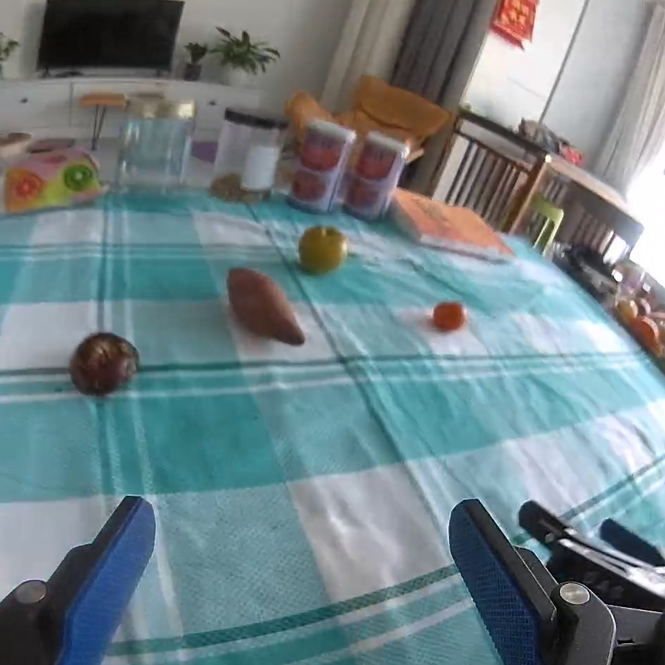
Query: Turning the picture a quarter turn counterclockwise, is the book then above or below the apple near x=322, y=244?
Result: Above
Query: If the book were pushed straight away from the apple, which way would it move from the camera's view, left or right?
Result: Right
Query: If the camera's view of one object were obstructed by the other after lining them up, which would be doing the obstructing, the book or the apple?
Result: The apple
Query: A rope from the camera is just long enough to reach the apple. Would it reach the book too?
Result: No
